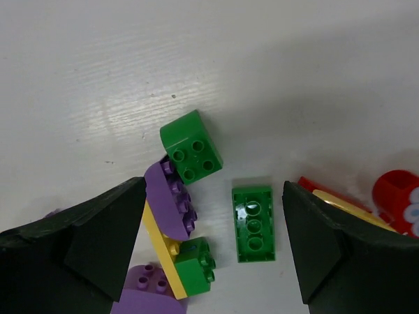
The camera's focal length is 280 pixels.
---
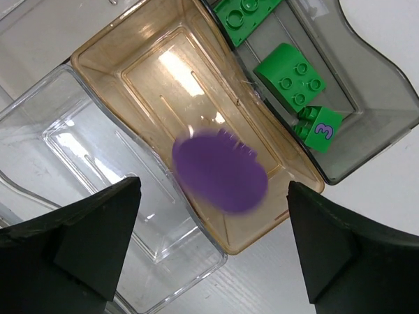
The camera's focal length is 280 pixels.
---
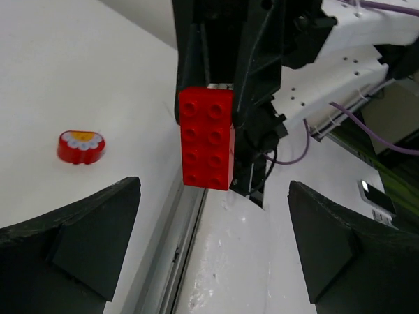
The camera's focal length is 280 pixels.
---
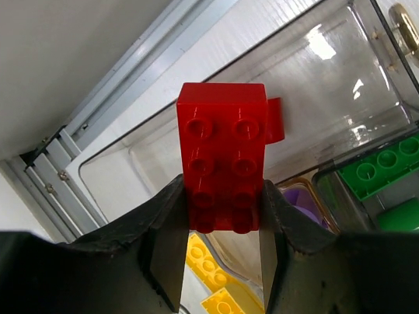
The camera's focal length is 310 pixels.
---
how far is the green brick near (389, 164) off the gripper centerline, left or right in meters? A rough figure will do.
0.11 m to the right
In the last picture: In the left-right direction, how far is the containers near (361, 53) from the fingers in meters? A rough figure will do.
0.09 m to the right
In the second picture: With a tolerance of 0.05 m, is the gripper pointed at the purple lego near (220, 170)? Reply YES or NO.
YES
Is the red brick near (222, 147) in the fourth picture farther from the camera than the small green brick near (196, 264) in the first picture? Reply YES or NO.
NO
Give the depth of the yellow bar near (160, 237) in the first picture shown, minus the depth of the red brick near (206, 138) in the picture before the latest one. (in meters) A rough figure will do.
0.04 m
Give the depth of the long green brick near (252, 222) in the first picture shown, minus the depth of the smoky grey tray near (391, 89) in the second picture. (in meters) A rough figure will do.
0.04 m
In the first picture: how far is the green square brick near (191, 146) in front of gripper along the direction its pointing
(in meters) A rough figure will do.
about 0.05 m
